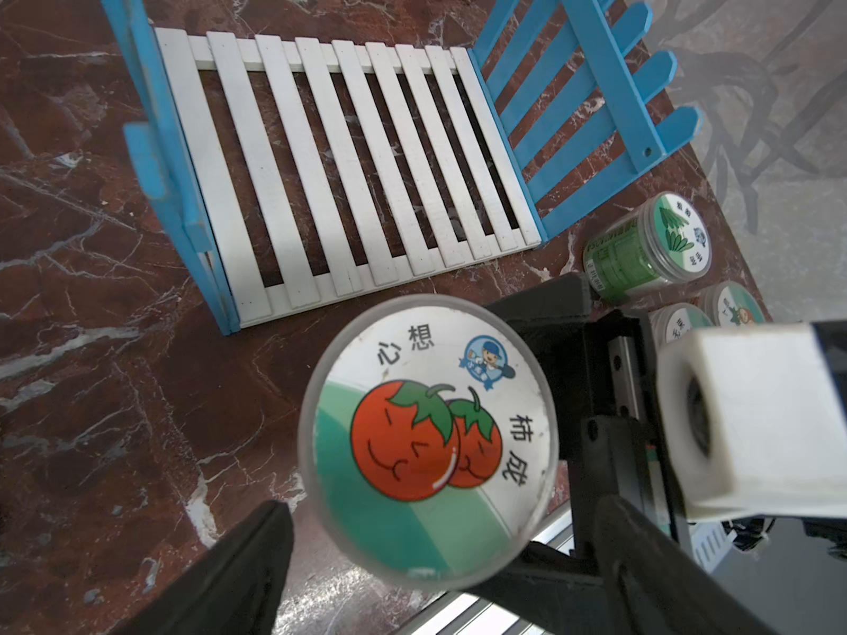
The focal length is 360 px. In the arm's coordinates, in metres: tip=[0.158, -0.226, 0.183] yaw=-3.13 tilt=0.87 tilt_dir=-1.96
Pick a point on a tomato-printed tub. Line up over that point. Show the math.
Tomato-printed tub: at (429, 424)
Going straight down, the gripper lands at: (430, 511)
Offset right in the image ≈ 0.000 m
Offset up in the image ≈ 0.023 m
Image right, in the arm's axes = (cos(yaw), sin(yaw)) = (cos(-3.13), sin(-3.13)) = (-1.000, -0.012)
Image up, in the arm's axes = (-sin(yaw), cos(yaw)) = (0.012, -1.000)
Move = offset right × image right + offset up × image up = 0.000 × (-1.000, -0.012) + 0.023 × (0.012, -1.000) = (0.000, -0.023) m
Goal = tip + move = (0.158, -0.226) + (0.000, -0.023) = (0.158, -0.249) m
Length of the move = √(0.000² + (-0.023)²) = 0.023 m
Lined up already (within 0.02 m)? 0.023 ≥ 0.02, so no
